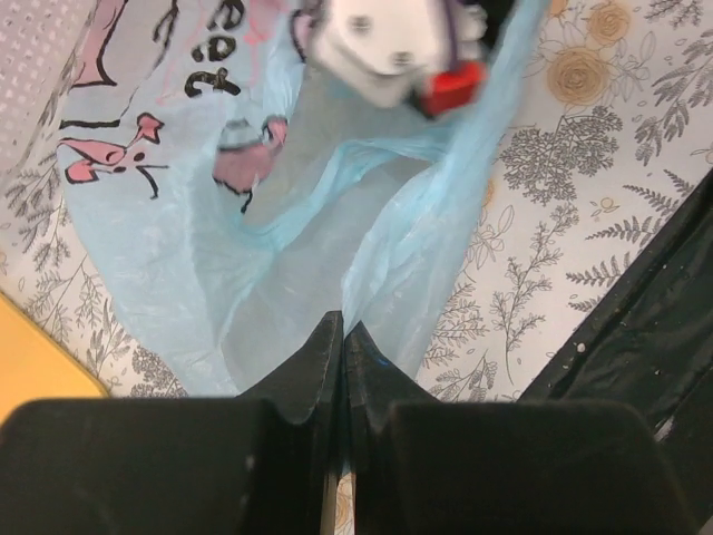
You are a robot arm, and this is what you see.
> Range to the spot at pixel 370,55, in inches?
~6.3 inches
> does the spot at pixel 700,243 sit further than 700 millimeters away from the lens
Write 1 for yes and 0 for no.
0
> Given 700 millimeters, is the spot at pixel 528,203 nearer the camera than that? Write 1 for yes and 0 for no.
1
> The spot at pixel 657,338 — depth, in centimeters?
~29.4 centimeters
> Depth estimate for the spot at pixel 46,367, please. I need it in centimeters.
~34.7 centimeters
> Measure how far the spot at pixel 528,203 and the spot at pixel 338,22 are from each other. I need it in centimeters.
~20.1 centimeters
